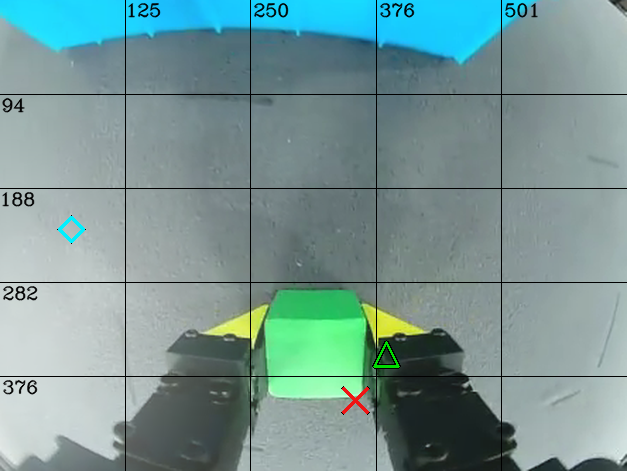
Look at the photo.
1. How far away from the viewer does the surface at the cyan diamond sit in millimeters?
103
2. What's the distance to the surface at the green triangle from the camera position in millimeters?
71
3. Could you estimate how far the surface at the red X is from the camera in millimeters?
112
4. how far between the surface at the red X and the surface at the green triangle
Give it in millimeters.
58
